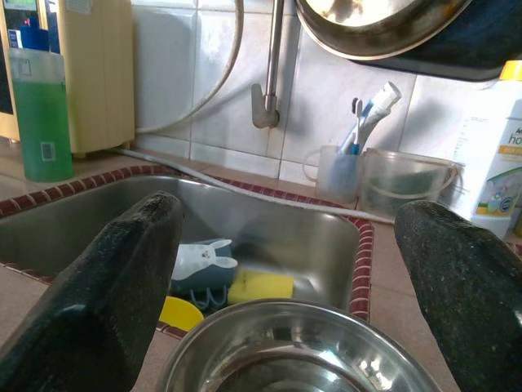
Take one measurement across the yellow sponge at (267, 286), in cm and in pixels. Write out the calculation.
True size ~ 9.6 cm
Edges: (232, 286), (293, 286)
Apparent size = 293 - 232 = 61 px
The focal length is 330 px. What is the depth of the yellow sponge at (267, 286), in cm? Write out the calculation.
Distance from the camera = focal length * true size / apparent size = 330 * 9.6 / 61 = 51.9 cm
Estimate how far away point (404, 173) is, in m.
0.432
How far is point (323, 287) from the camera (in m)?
0.509
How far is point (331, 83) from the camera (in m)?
0.544
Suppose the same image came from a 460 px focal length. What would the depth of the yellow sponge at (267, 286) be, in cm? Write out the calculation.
Distance from the camera = focal length * true size / apparent size = 460 * 9.6 / 61 = 72.4 cm
